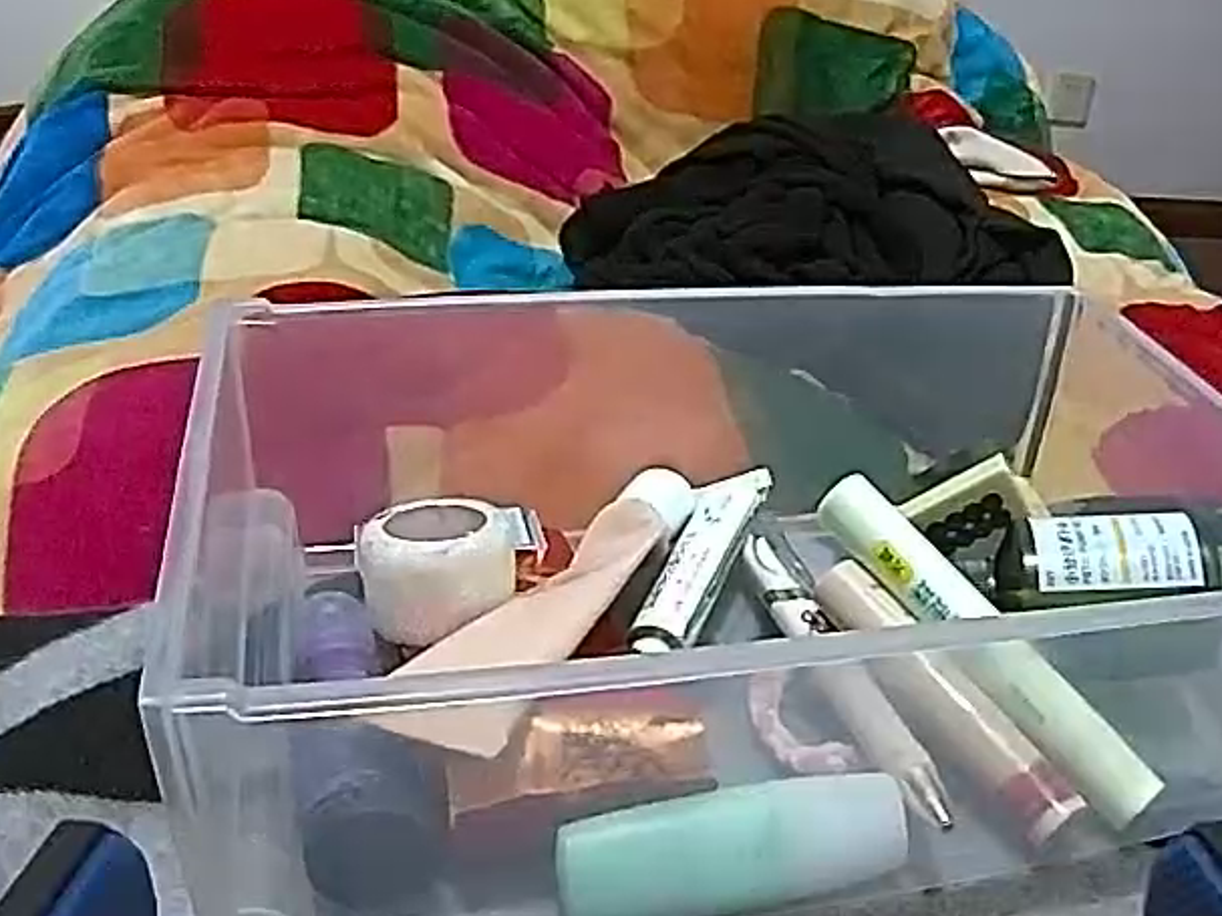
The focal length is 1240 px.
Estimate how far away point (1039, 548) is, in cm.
28.7
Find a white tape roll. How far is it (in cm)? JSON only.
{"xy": [433, 562], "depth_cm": 28.2}
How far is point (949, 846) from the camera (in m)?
0.236
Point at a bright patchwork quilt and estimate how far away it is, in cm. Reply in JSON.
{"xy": [389, 91], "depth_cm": 77.3}
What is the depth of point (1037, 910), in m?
0.243
